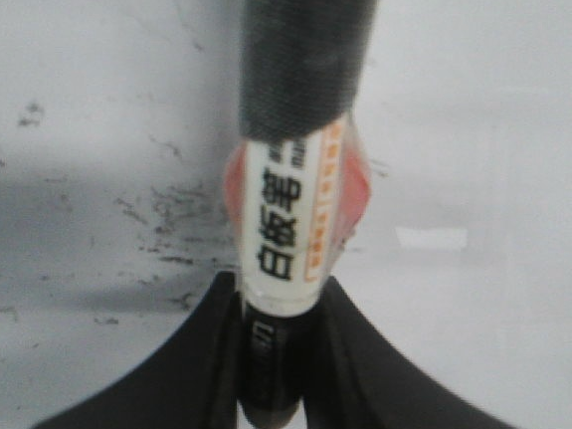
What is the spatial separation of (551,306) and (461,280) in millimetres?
33

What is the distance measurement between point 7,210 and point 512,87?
0.400 feet

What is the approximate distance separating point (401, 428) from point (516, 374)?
0.426ft

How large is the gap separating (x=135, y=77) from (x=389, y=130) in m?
0.057

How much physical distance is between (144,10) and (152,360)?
2.55 inches

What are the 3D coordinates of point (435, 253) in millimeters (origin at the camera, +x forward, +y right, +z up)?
(136, 41, -11)

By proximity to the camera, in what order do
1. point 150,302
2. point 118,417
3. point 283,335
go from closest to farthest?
point 118,417 < point 283,335 < point 150,302

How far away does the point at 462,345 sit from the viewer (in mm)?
162

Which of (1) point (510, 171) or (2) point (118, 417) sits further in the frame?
(1) point (510, 171)

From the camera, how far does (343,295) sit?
10.7 centimetres

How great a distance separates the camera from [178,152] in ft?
0.370

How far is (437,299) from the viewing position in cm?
14.8

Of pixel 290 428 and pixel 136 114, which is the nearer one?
pixel 136 114

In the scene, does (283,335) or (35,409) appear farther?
(35,409)

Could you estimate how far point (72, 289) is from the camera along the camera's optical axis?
138 mm

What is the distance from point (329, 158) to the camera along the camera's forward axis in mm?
78

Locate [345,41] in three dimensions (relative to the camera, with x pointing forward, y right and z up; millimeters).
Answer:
(68, 8, 24)

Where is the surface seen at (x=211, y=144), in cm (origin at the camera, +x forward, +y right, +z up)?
(11.2, -1.7, 1.6)

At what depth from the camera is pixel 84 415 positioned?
6.4 centimetres

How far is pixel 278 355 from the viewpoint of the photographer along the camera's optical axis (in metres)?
0.103

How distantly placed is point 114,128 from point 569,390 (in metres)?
0.177

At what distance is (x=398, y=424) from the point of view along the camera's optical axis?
0.065 metres

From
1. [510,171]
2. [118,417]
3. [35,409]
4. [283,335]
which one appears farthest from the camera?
[35,409]
